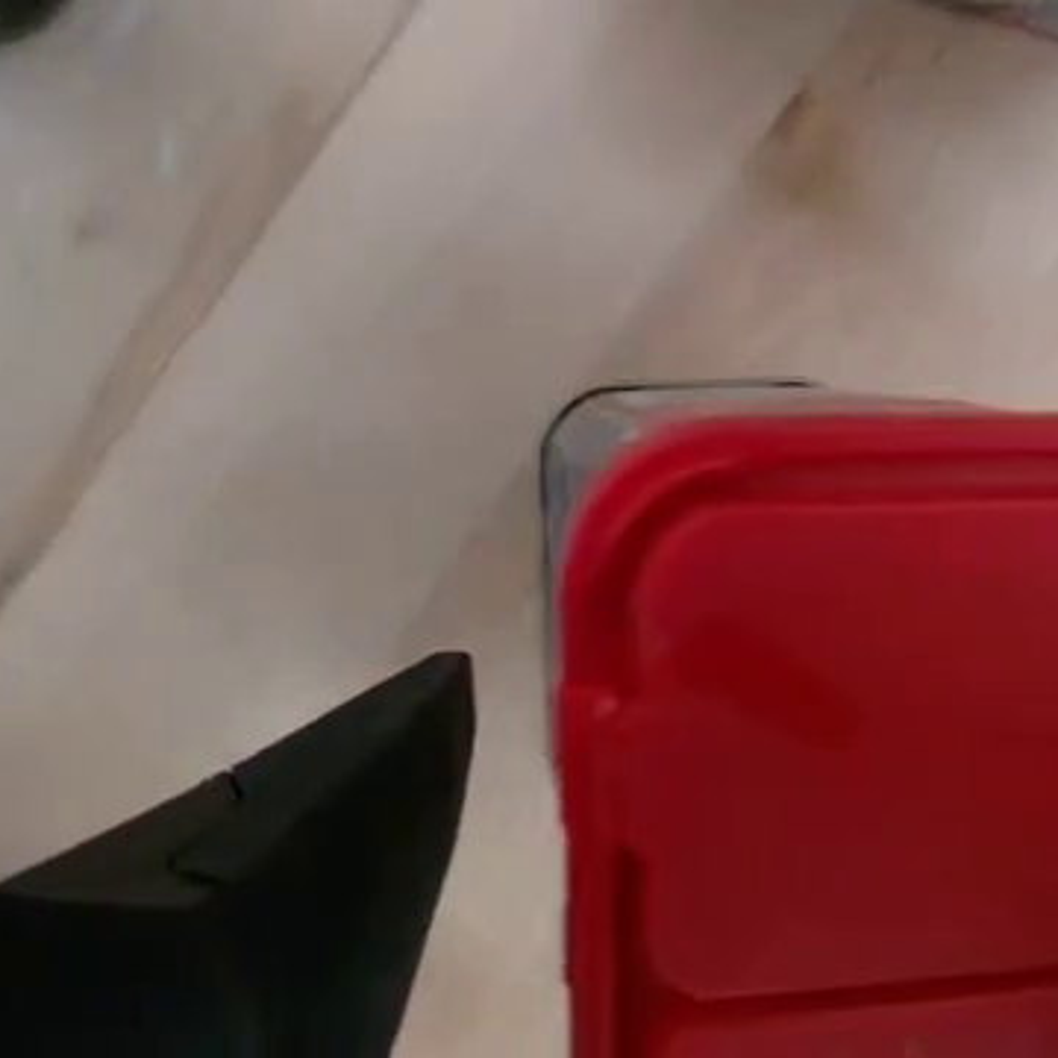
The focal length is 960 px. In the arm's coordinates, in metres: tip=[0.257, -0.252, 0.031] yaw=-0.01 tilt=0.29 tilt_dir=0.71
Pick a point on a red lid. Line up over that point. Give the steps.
Red lid: at (886, 733)
Spot straight below the gripper: (742, 703)
Gap right in the image ≈ -0.004 m
Gap up in the image ≈ 0.014 m (measured parallel to the ground, though from here the point appears below the landing spot)
Image right, in the arm's axes = (cos(yaw), sin(yaw)) = (cos(-0.01), sin(-0.01)) = (1.000, -0.010)
Image up, in the arm's axes = (-sin(yaw), cos(yaw)) = (0.010, 1.000)
Move = gap right × image right + gap up × image up = -0.004 × (1.000, -0.010) + 0.014 × (0.010, 1.000) = (-0.004, 0.014) m
New position = tip + move = (0.257, -0.252) + (-0.004, 0.014) = (0.253, -0.238) m
Distance to move = √((-0.004)² + 0.014²) = 0.015 m
Lined up to begin with (within 0.02 m)? 0.015 < 0.02, so yes
